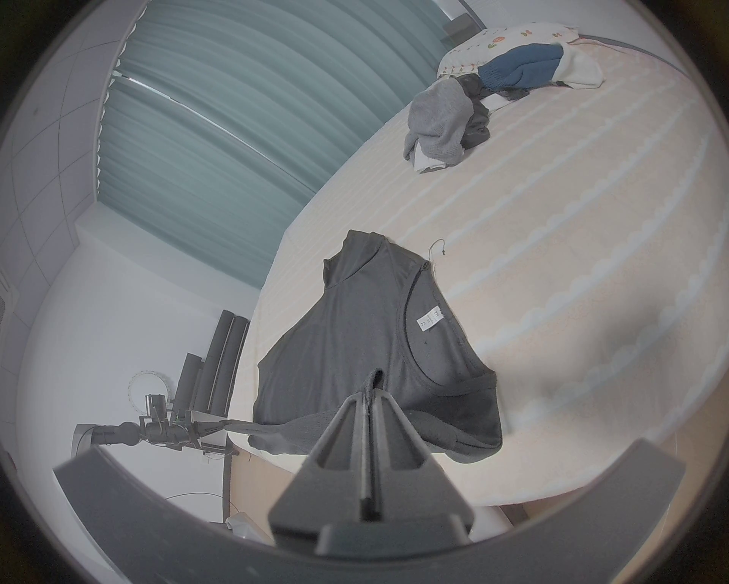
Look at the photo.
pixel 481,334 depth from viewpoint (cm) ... 18.7
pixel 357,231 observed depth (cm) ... 47.9
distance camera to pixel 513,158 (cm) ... 22.9
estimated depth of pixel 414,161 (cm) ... 43.0
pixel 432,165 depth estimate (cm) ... 35.8
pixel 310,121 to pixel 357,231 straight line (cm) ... 134.7
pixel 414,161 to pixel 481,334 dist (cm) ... 44.6
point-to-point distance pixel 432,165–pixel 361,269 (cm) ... 26.7
